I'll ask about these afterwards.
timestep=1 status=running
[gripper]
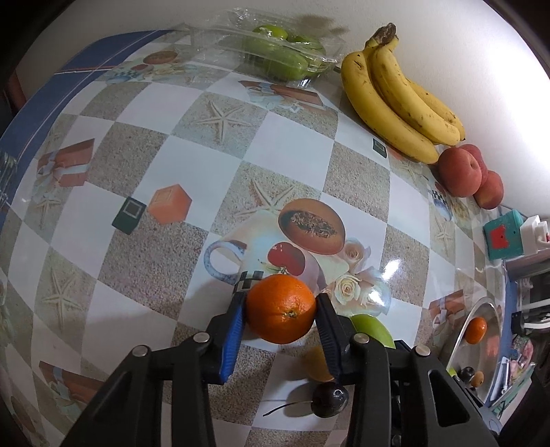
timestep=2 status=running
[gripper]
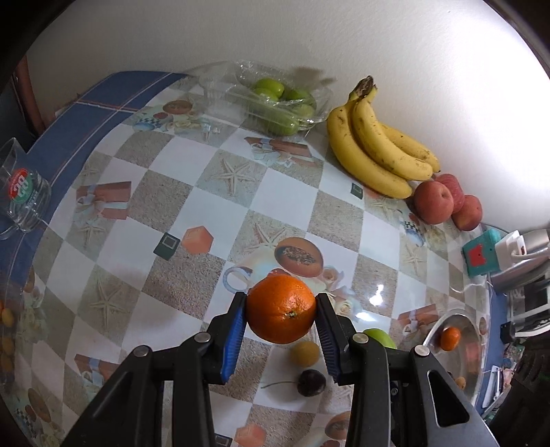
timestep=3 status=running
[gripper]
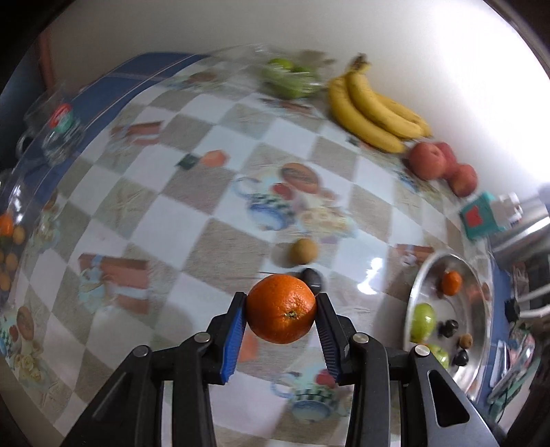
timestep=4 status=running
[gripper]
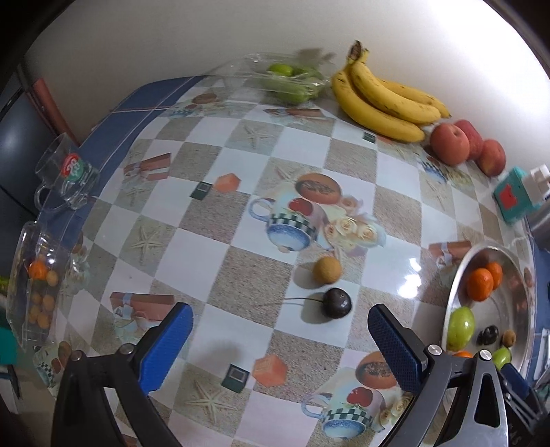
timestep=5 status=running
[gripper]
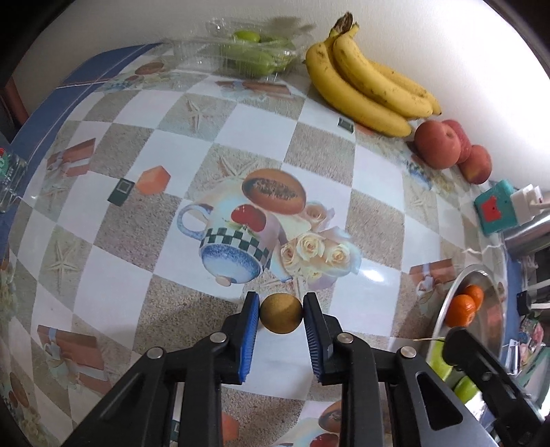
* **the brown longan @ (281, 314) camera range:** 11 cm
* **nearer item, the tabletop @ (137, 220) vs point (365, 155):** The tabletop @ (137, 220)
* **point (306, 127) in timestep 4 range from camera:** 26 cm
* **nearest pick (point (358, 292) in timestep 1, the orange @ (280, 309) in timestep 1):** The orange @ (280, 309) in timestep 1
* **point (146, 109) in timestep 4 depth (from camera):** 32 cm
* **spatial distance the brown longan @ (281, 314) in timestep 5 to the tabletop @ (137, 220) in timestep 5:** 13 cm
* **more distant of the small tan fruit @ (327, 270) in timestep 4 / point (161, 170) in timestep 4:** Point (161, 170) in timestep 4
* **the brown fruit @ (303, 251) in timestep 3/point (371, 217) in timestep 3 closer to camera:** The brown fruit @ (303, 251) in timestep 3
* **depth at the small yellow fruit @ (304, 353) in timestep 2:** 16 cm
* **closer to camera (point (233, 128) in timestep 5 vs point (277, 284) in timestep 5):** Point (277, 284) in timestep 5
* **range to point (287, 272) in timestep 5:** 15 cm
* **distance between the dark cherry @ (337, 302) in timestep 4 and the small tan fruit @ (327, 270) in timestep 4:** 3 cm
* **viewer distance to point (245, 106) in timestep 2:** 24 cm
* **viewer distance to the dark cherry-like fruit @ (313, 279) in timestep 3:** 18 cm
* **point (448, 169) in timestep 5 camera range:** 25 cm
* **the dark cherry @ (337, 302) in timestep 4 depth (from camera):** 16 cm
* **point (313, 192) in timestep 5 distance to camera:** 17 cm
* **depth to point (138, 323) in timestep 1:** 10 cm
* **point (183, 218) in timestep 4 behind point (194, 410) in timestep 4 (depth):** 8 cm
